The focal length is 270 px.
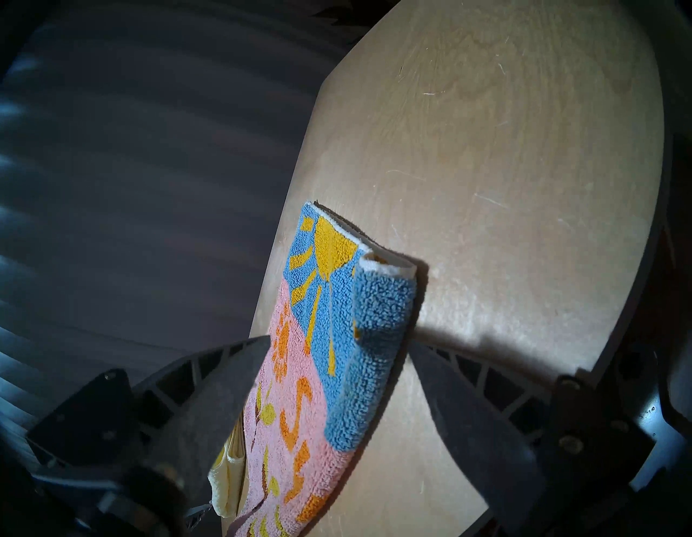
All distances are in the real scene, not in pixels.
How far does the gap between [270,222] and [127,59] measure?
833mm

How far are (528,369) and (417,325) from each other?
5.6 centimetres

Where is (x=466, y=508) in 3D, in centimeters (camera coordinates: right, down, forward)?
(4.5, 8.8, 7.8)

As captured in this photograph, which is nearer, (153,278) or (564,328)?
(564,328)

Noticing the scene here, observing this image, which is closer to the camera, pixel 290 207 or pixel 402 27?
pixel 402 27

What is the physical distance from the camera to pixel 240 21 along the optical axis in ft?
2.610

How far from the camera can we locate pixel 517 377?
6.7 cm

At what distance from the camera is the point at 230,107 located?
2.942 ft

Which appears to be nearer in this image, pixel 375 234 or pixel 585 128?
pixel 585 128

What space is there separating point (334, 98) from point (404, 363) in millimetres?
412

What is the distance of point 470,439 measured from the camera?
0.068m

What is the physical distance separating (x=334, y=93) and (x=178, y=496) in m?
0.489

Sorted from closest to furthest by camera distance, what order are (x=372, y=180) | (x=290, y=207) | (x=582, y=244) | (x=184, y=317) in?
1. (x=582, y=244)
2. (x=372, y=180)
3. (x=290, y=207)
4. (x=184, y=317)

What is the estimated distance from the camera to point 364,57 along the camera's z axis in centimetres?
30.3

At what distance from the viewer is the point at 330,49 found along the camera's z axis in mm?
922

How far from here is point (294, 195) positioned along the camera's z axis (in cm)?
49.7

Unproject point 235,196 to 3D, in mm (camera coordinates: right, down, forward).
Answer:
(-423, -280, 1014)

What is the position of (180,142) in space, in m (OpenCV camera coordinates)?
(-0.593, -0.456, 0.884)

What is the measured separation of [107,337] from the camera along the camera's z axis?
1.024 meters

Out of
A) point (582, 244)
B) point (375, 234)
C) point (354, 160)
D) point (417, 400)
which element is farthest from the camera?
point (354, 160)

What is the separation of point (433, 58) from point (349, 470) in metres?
0.276

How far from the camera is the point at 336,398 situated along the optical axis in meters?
0.158

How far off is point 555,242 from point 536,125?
0.048 meters
